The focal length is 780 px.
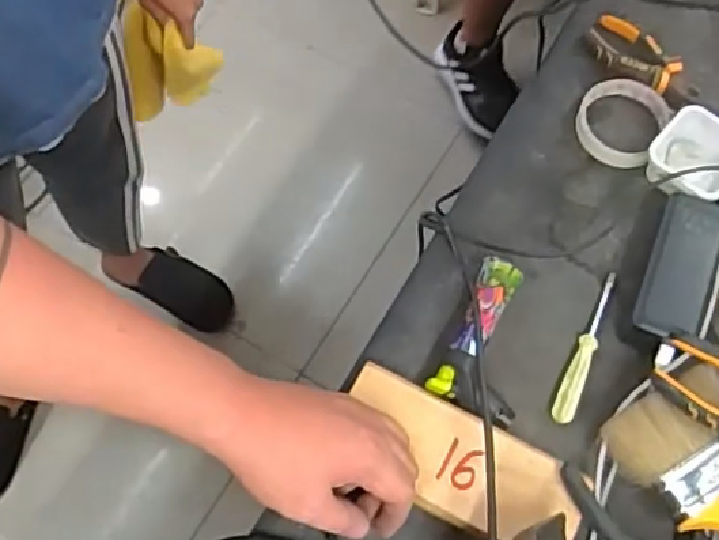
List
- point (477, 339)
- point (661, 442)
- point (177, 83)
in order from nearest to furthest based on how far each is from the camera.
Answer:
point (661, 442), point (477, 339), point (177, 83)

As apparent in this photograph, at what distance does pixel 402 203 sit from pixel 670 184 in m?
0.960

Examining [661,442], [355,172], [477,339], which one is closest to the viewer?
[661,442]

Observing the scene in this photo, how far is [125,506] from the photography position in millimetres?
1329

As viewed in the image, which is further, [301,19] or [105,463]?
[301,19]

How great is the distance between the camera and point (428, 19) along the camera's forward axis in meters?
1.691

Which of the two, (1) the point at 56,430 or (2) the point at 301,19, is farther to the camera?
(2) the point at 301,19

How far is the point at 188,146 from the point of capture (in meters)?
1.721

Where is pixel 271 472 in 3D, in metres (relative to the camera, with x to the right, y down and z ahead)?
(-0.056, 0.130, 0.509)

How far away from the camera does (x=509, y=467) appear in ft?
1.926

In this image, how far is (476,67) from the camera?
150.7 cm

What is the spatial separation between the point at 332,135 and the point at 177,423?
49.85 inches

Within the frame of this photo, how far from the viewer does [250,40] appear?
173.0 cm

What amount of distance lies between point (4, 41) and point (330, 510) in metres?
0.466

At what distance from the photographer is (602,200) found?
0.694 m

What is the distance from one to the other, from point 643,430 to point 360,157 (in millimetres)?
1167

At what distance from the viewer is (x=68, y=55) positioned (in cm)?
73.1

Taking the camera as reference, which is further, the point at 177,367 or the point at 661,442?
the point at 661,442

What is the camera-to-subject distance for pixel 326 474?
0.518m

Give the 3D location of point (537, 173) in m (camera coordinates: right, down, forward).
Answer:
(0.165, -0.089, 0.713)

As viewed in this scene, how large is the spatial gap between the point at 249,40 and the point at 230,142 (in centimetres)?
22.6

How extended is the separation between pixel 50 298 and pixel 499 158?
1.415 feet

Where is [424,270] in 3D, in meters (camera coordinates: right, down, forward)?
(0.057, 0.000, 0.673)
